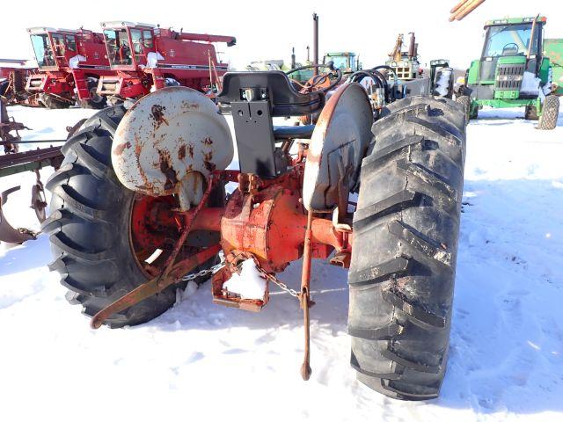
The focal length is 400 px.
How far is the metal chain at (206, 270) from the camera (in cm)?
249.8
